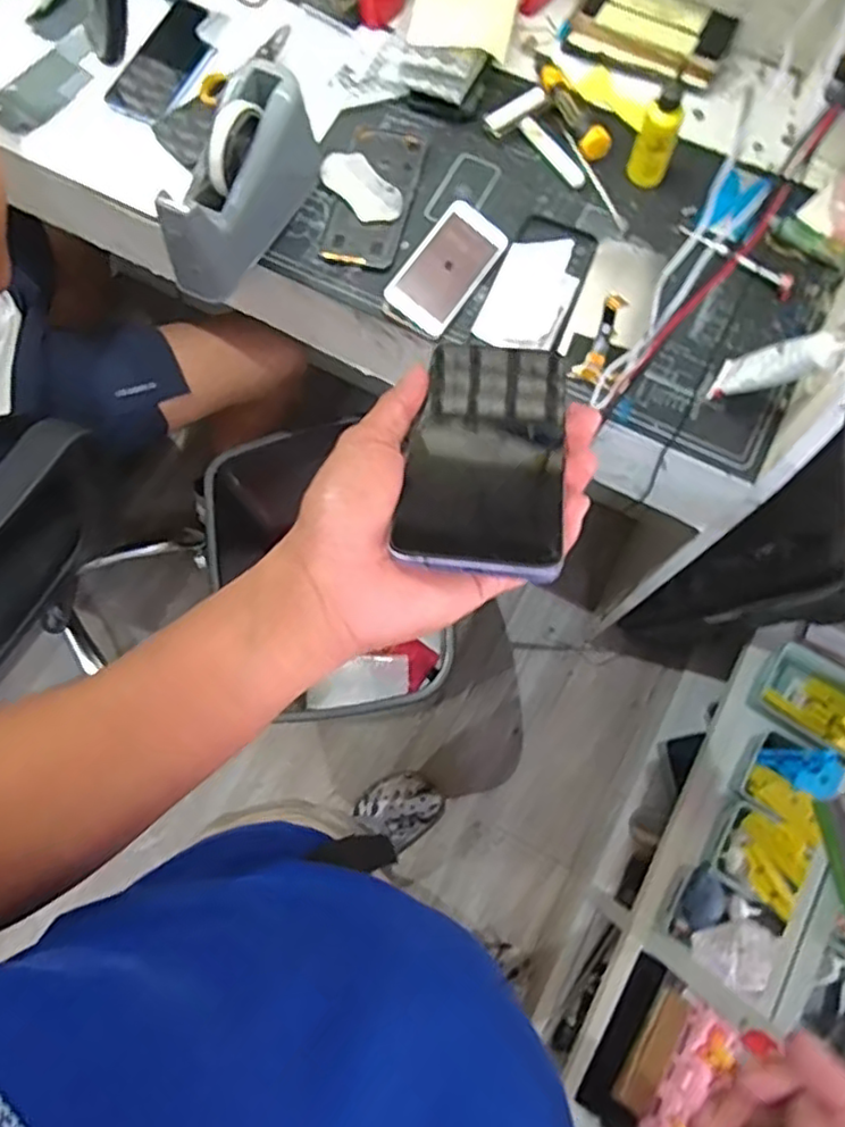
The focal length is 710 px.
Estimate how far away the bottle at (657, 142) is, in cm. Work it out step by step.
Edge pixels: (676, 82), (639, 188)
Real size: about 11.0 cm
Size in pixels = sqrt((676 - 639)^2 + (188 - 82)^2) = 112 px
Depth = focal length * real size / size in pixels = 710 * 11.0 / 112 = 69.7 cm
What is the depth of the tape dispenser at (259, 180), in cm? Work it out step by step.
Edge pixels: (300, 89), (176, 287)
Real size: about 22.5 cm
Size in pixels = sqrt((300 - 176)^2 + (287 - 89)^2) = 234 px
Depth = focal length * real size / size in pixels = 710 * 22.5 / 234 = 68.3 cm
